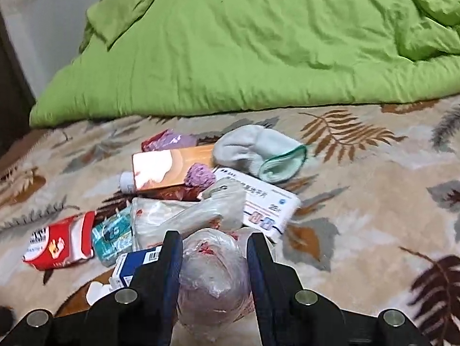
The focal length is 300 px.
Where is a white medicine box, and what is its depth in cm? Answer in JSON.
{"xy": [261, 207], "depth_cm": 28.6}
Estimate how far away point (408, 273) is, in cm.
18.8
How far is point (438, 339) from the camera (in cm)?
13.1
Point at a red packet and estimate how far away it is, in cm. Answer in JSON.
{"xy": [57, 245], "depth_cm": 29.0}
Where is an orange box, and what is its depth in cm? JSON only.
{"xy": [170, 168], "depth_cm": 34.7}
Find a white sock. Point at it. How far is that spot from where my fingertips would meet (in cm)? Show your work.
Where the fingertips would meet: at (214, 245), depth ≈ 12.9 cm
White sock: at (256, 151), depth ≈ 32.9 cm
Forward = object depth − fingertip depth = 32.9 − 12.9 = 20.0 cm
Right of the fingertips ≈ 4.9 cm
Down from the fingertips ≈ -5.0 cm
Total distance = √(forward² + right² + down²) = √(20.0² + 4.9² + (-5.0)²) = 21.2 cm
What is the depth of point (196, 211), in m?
0.264
